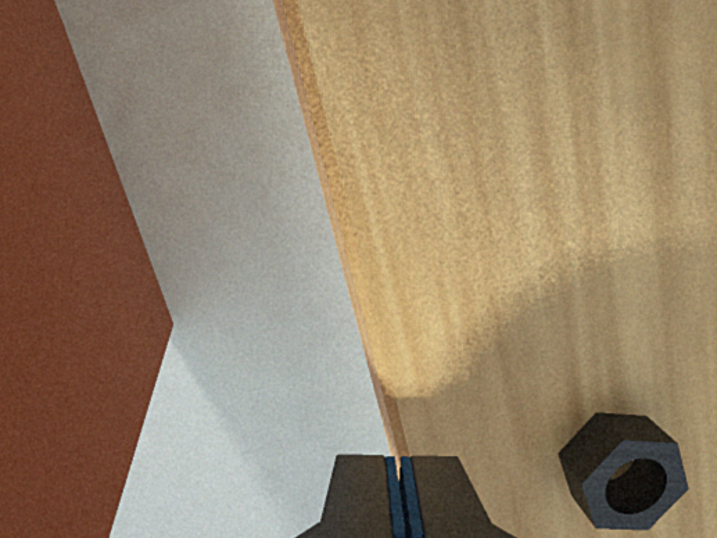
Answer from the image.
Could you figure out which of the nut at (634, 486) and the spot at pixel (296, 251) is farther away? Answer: the spot at pixel (296, 251)
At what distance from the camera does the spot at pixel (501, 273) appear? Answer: about 11.4 centimetres
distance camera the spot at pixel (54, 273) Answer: about 60.6 centimetres
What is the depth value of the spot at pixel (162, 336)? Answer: about 94.1 centimetres
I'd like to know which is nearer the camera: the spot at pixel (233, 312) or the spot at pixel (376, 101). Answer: the spot at pixel (376, 101)
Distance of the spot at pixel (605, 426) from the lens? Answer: about 12.1 centimetres
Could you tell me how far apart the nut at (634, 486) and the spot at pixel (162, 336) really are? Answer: about 88.5 centimetres
